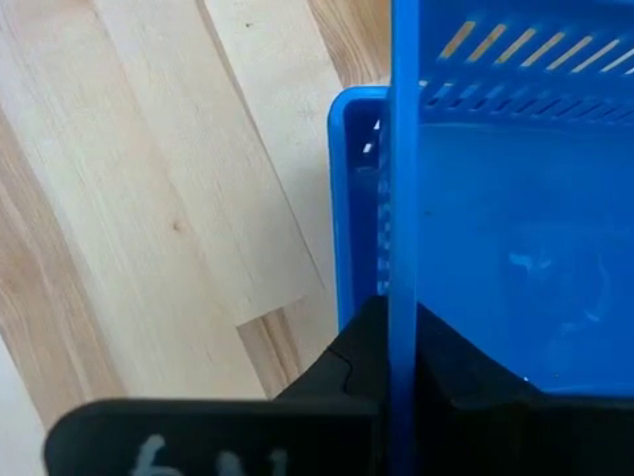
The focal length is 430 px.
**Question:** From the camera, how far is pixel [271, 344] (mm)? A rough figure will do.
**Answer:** 193

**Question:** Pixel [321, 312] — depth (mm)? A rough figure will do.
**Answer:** 196

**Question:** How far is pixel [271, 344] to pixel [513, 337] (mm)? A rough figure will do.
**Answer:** 103

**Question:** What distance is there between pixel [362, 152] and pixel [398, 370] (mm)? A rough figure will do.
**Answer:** 97

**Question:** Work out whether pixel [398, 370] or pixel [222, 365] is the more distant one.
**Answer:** pixel [222, 365]

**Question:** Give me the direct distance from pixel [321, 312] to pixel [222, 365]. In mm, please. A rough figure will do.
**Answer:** 49

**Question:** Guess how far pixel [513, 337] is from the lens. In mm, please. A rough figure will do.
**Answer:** 171

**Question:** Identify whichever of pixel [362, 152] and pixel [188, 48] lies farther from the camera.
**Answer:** pixel [188, 48]

